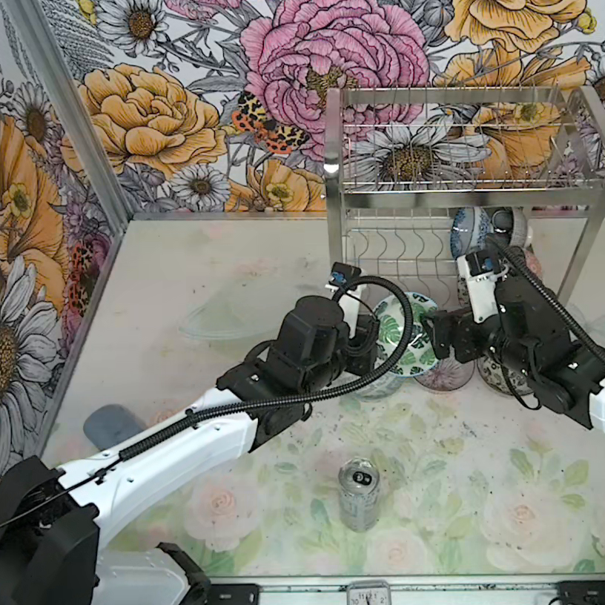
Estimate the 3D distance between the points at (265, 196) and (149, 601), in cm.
81.2
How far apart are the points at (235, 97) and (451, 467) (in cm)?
75.0
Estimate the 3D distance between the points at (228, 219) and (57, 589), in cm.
91.5
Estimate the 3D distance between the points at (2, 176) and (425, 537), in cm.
83.9
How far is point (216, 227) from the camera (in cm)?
121.9
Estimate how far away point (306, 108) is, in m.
1.060
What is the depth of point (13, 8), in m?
0.869
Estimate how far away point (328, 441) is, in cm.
91.0
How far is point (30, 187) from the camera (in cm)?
92.9
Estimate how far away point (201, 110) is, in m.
1.059
